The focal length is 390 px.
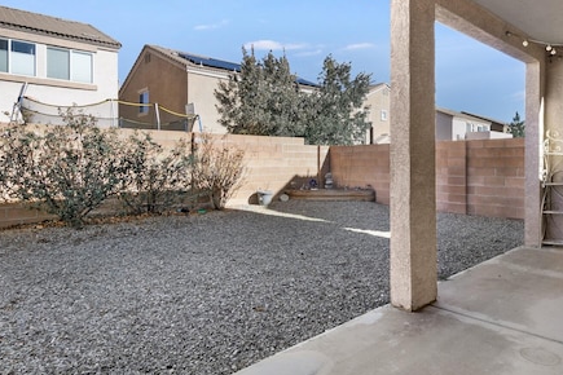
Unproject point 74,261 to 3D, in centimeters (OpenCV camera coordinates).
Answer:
(-232, 82, 450)

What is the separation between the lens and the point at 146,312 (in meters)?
3.09

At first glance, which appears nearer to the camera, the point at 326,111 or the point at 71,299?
the point at 71,299

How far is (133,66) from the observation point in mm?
18558

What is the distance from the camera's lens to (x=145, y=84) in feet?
56.8

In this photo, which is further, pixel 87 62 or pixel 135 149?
pixel 87 62

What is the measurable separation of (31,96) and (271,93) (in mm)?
7392

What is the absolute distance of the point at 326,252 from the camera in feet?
15.9

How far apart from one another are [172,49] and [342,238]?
48.4 feet

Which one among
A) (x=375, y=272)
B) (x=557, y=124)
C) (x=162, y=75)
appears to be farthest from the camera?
(x=162, y=75)

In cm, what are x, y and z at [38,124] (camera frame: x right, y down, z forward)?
(-384, -101, 620)

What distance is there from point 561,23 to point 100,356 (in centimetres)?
518

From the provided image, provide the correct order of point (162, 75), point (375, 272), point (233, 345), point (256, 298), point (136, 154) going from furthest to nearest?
point (162, 75), point (136, 154), point (375, 272), point (256, 298), point (233, 345)

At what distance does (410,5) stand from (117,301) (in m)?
3.32

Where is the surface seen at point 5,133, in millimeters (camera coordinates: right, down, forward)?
(-4098, -815, 5865)

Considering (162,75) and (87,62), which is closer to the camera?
(87,62)

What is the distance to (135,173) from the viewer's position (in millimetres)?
7123

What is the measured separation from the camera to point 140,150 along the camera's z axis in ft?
23.4

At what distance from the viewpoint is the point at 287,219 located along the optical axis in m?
7.38

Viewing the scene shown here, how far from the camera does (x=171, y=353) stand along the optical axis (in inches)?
96.3

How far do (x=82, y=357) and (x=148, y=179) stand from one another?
17.2 ft

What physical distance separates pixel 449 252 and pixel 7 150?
6.41 metres

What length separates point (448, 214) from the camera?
7.57 metres
